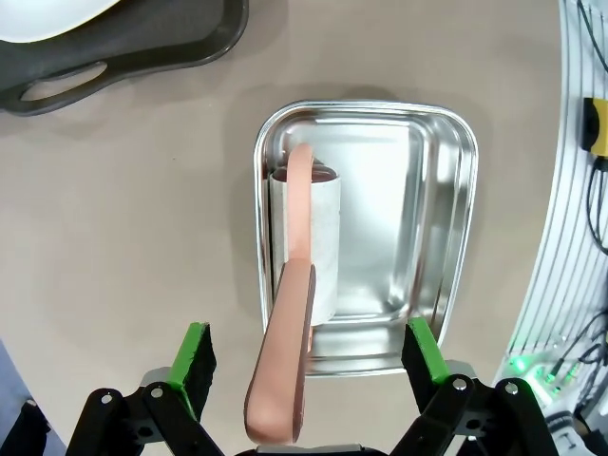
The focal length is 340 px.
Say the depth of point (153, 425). Approx. 9 cm
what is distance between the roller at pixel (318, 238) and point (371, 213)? Approx. 7 cm
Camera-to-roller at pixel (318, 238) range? Approx. 20 cm
